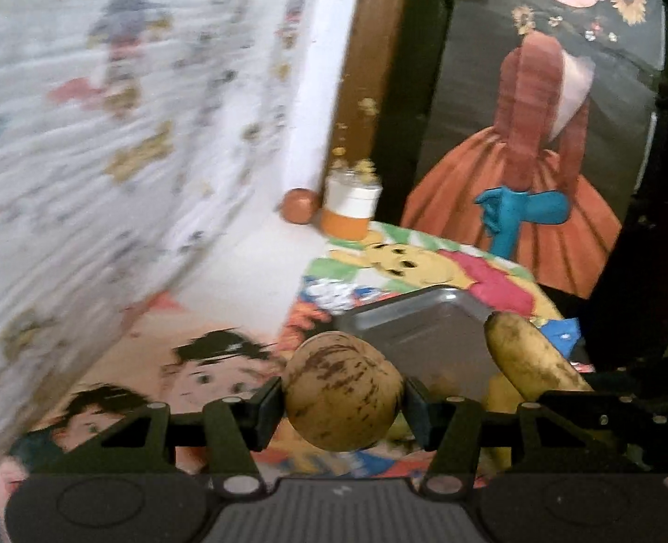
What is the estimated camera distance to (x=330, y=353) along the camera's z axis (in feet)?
0.46

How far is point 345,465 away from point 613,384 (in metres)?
0.18

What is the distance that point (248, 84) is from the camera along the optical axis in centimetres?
33.0

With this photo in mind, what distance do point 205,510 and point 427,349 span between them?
12.44 inches

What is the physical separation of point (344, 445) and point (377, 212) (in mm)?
772

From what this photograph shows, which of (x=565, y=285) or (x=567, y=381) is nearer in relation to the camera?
(x=567, y=381)

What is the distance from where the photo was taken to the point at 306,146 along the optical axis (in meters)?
0.60

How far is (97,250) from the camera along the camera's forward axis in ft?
0.61

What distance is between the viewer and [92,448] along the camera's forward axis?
2.30 inches

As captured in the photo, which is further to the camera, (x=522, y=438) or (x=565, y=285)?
(x=565, y=285)

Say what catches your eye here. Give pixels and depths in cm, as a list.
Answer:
- white-and-orange jar (349, 206): 52.7 cm
- printed white fabric (107, 164): 17.3 cm
- small brown fruit (300, 206): 56.7 cm
- metal tray (428, 332): 36.3 cm
- cartoon-print cloth (414, 266): 52.0 cm
- orange dress (546, 245): 78.0 cm

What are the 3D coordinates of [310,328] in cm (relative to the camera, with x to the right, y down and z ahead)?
(-2.3, 5.6, 33.3)

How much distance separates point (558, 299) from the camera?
32.68 inches

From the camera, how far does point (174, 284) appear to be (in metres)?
0.34

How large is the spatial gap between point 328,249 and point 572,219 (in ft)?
2.19

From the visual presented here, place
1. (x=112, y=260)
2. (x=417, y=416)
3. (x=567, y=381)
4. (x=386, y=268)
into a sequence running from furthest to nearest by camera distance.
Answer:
(x=386, y=268)
(x=112, y=260)
(x=567, y=381)
(x=417, y=416)

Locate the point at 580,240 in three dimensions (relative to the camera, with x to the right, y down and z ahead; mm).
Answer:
(651, -97, 751)

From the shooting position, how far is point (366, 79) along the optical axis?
0.54 m
